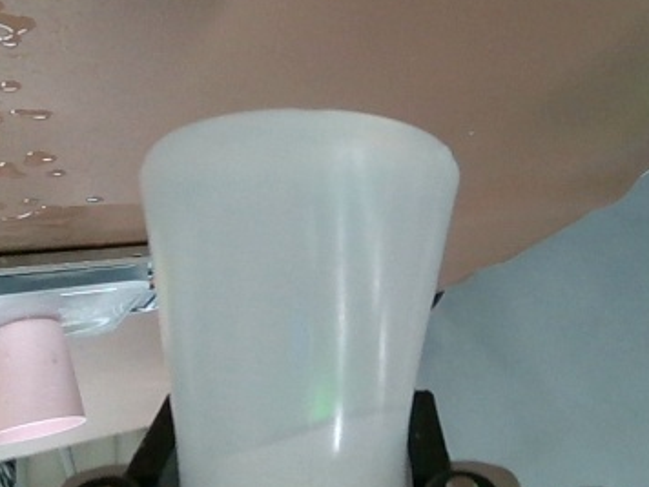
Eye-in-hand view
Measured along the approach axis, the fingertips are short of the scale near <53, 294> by 0.371 meters.
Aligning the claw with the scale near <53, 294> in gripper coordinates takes 0.211 meters left and 0.083 meters down.
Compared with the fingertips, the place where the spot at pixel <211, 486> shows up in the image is lower.
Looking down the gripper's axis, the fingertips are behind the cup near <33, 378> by 0.359 meters.
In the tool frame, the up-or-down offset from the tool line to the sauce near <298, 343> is 0.034 meters up.
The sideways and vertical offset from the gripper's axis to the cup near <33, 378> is 0.225 meters left and 0.145 meters down.
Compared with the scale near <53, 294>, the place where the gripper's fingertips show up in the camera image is lower.
